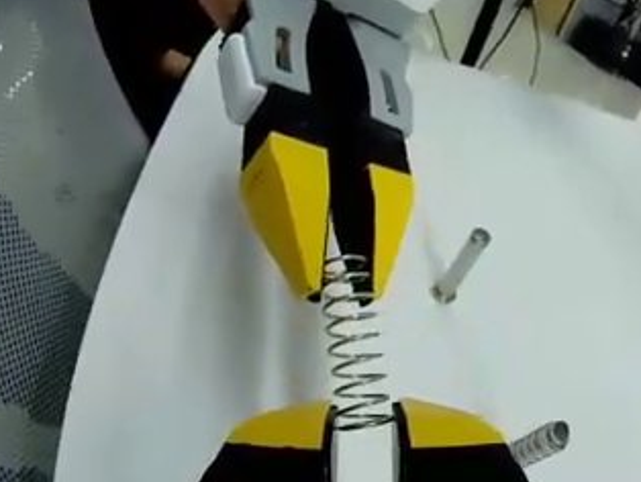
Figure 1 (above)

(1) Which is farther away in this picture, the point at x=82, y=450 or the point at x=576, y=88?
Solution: point at x=576, y=88
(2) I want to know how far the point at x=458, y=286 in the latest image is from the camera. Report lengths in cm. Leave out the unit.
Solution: 26.2
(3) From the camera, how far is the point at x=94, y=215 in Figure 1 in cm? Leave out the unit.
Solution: 26.7
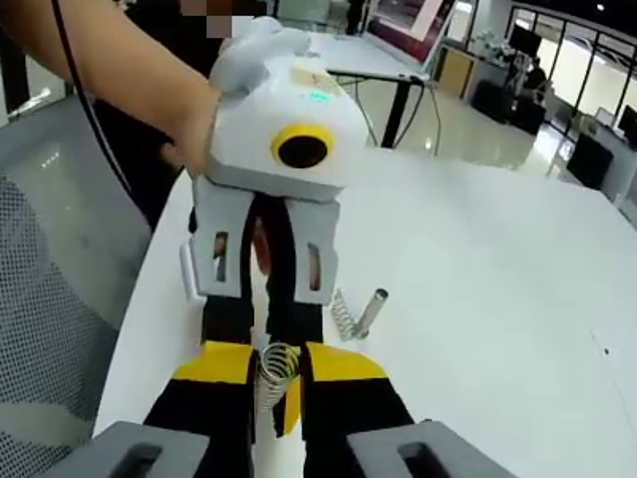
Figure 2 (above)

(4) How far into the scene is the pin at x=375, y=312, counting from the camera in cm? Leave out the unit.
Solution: 28.0
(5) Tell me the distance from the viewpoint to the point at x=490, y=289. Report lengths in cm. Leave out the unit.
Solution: 38.9
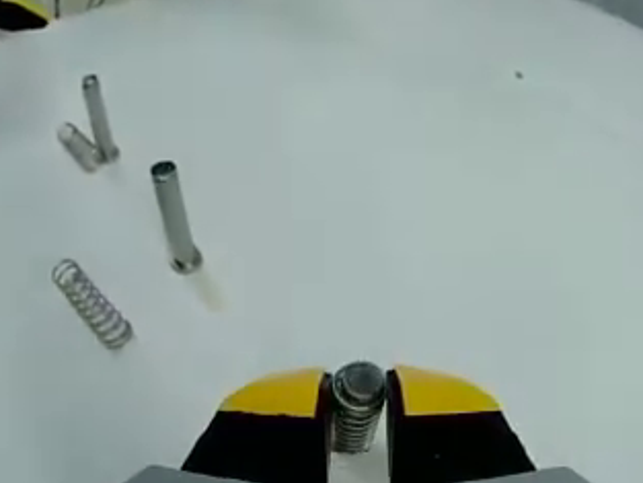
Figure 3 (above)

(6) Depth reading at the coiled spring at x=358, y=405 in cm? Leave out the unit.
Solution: 11.8
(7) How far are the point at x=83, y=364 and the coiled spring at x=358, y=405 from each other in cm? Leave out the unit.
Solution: 12.3
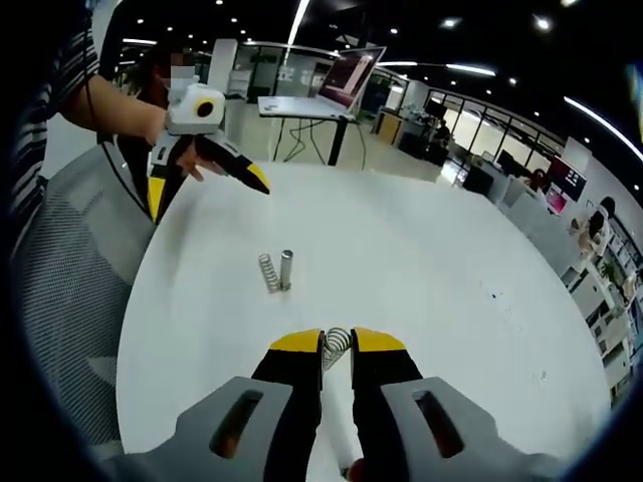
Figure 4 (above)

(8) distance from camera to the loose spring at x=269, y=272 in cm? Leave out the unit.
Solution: 26.3
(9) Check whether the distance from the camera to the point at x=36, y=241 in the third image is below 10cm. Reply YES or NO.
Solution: NO
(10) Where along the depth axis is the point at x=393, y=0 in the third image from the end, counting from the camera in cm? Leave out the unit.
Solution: 67.8
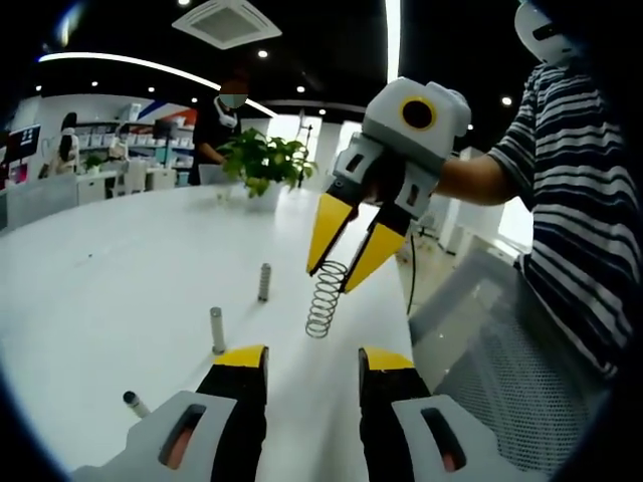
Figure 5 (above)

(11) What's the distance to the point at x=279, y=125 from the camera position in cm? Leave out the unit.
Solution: 480.1
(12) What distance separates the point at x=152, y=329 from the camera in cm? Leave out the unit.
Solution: 18.1
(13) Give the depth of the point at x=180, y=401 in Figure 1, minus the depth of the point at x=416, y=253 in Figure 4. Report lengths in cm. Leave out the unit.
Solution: -17.1
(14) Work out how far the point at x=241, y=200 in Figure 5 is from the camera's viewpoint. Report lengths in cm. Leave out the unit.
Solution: 95.1
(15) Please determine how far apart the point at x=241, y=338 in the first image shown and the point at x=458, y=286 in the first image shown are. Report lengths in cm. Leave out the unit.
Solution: 13.5
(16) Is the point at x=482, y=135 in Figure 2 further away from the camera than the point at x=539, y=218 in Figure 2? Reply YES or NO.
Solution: YES
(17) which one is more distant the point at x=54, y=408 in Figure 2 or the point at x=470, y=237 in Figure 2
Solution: point at x=470, y=237 in Figure 2
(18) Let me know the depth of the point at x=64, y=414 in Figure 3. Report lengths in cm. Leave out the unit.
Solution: 14.8
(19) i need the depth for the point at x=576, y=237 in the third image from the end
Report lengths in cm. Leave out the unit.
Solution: 23.0
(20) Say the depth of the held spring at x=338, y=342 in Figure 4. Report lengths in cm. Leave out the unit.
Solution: 11.5
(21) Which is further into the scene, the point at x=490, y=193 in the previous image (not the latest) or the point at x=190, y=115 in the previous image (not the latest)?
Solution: point at x=490, y=193 in the previous image (not the latest)
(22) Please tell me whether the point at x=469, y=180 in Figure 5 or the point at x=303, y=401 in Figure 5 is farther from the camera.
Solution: point at x=469, y=180 in Figure 5
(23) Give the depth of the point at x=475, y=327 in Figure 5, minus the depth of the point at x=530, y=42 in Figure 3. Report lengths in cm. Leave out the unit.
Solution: -27.5
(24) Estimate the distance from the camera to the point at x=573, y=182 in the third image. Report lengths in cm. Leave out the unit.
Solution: 27.0
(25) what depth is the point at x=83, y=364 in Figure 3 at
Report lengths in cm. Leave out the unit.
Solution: 16.5
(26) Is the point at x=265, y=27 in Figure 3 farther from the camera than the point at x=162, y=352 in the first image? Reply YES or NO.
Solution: YES
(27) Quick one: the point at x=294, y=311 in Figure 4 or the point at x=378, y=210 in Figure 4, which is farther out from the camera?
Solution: point at x=378, y=210 in Figure 4
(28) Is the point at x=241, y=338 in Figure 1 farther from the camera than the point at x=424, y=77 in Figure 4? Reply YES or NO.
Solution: NO
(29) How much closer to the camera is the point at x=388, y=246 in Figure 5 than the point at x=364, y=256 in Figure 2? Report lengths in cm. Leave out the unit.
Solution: 27.1
